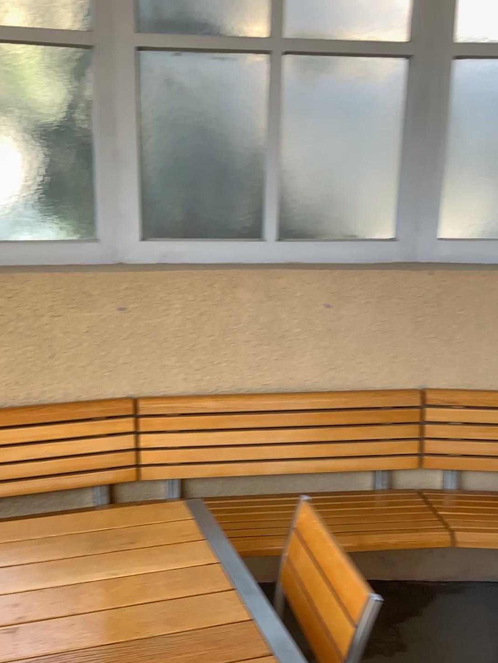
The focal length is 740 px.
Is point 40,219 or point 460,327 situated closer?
point 40,219

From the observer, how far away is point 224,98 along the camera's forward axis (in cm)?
270

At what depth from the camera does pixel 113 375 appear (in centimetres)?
264

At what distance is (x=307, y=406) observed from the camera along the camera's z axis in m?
2.73

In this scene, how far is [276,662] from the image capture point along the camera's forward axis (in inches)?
51.8

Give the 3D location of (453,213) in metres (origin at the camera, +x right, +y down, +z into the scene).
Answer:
(0.78, -0.45, 2.88)

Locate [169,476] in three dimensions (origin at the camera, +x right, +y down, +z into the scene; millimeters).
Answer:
(-291, 526, 2659)

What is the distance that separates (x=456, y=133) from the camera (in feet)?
9.29

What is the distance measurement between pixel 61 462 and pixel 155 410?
37cm

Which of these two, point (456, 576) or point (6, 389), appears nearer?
point (6, 389)

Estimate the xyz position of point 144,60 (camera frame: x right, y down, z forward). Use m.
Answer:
(-0.37, -0.95, 2.63)

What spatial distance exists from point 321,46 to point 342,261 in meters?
0.76

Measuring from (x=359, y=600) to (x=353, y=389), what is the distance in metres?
1.38

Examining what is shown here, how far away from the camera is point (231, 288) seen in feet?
8.80

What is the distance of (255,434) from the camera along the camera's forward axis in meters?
2.71

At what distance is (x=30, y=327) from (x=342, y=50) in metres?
1.48

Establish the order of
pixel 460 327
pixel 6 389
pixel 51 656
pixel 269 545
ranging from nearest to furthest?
pixel 51 656 → pixel 269 545 → pixel 6 389 → pixel 460 327

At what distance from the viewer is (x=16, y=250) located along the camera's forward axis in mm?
2526

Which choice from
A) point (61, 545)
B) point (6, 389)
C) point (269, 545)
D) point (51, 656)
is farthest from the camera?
point (6, 389)

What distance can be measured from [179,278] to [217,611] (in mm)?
1389

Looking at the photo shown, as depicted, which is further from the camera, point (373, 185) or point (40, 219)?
point (373, 185)

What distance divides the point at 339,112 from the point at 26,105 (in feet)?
3.65

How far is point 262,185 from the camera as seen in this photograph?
279cm
